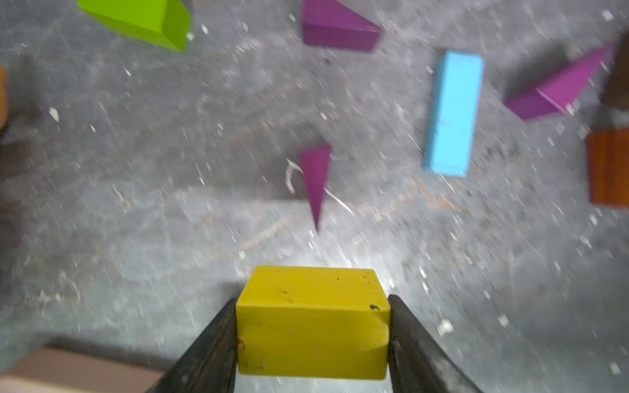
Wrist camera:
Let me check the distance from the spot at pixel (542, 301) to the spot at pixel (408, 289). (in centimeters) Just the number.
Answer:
12.0
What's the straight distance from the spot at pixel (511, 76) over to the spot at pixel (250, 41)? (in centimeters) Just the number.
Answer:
22.0
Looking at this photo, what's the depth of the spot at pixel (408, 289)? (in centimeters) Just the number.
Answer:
19.2
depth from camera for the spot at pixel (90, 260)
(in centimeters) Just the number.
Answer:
19.0
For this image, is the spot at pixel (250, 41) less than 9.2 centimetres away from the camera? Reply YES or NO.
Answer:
NO
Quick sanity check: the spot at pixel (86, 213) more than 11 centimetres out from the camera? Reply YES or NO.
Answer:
YES
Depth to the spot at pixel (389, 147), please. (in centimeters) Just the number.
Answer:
18.6
